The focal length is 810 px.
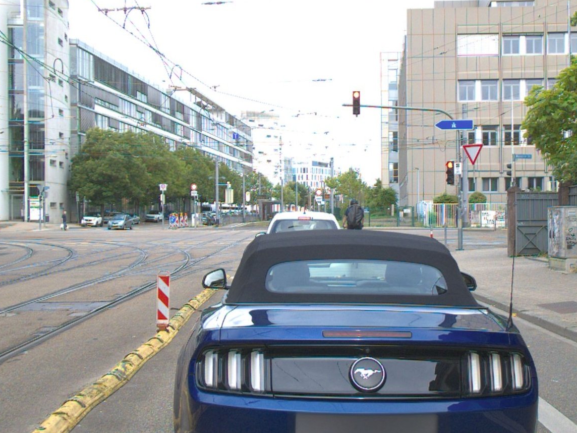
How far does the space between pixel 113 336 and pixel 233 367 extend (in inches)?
264

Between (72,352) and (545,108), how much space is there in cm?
2055

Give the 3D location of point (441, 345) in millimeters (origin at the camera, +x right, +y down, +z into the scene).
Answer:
(670, 540, 3534)

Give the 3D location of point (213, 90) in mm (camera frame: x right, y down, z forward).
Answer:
(-2426, -3910, 26578)

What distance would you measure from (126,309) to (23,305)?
2060 mm

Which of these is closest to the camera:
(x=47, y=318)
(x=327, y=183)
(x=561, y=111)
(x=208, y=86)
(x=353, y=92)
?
(x=47, y=318)

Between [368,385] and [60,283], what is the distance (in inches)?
599

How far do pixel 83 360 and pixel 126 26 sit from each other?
1090cm

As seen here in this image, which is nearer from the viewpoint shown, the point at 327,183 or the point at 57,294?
the point at 57,294

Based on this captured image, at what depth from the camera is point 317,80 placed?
27318 mm

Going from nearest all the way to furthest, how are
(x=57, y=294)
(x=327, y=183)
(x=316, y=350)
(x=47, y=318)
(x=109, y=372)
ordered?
(x=316, y=350), (x=109, y=372), (x=47, y=318), (x=57, y=294), (x=327, y=183)

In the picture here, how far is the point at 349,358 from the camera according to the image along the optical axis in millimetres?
3517

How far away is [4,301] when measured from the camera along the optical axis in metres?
14.3

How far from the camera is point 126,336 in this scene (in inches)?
394

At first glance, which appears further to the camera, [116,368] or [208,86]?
[208,86]

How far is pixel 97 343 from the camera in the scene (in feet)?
31.4

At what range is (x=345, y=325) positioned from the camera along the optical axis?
365 centimetres

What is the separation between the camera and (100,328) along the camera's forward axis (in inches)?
423

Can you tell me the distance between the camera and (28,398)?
683 cm

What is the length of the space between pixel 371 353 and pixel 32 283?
15.1 meters

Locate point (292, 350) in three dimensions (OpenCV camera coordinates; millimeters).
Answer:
(18, 560, 3565)

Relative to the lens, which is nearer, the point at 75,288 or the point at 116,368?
the point at 116,368

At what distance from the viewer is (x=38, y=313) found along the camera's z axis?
12530 mm
